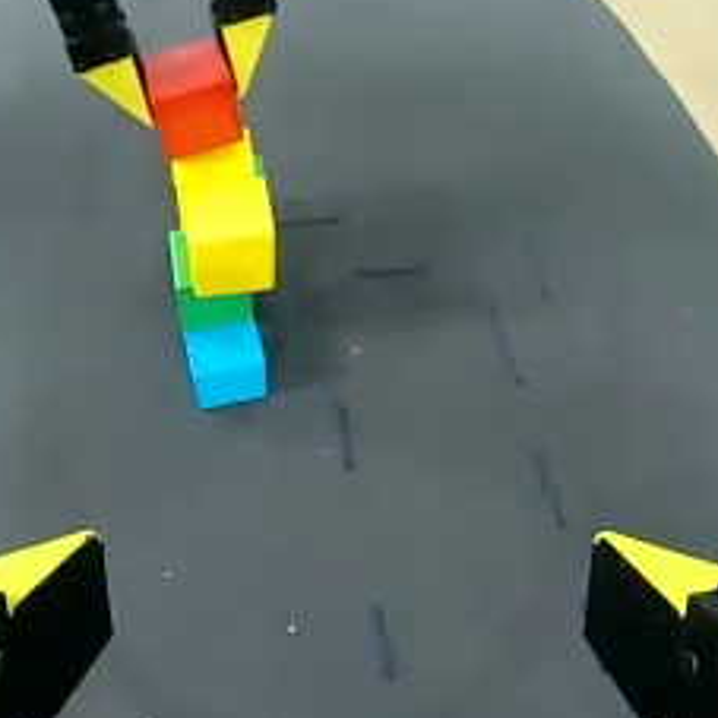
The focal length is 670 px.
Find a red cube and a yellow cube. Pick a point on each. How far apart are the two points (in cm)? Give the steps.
Red cube: pixel (194, 93), depth ≈ 22.5 cm
Yellow cube: pixel (229, 213), depth ≈ 23.0 cm
Offset in the image plane ≈ 4.6 cm
Depth offset = 23.0 - 22.5 = 0.5 cm
Straight-line distance = √(offset in the image plane² + depth offset²) = √(4.6² + 0.5²) = 4.6 cm
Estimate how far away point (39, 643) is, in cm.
7.5
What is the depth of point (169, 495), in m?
0.26
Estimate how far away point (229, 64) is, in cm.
23.1
